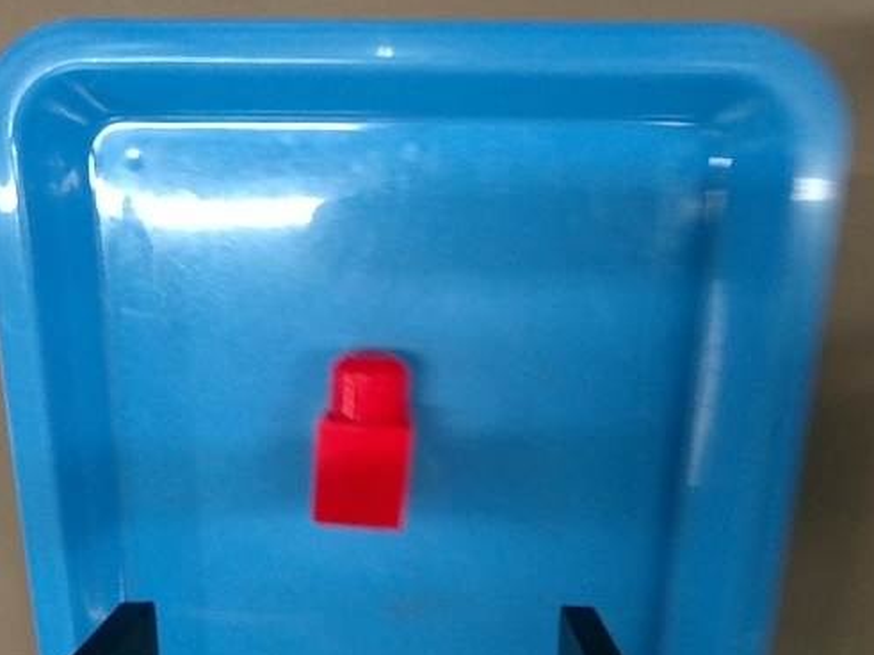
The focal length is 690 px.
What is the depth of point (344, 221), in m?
0.241
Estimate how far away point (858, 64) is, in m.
0.227
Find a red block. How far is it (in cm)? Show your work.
Pixel: (365, 433)
Edges: (358, 526), (370, 352)
Size in the image = √((370 − 358)² + (526 − 352)²) = 174 px
True size ≈ 6.0 cm
Depth = focal length × true size / size in the image = 690 × 6.0 / 174 = 23.8 cm
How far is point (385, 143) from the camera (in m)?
0.234
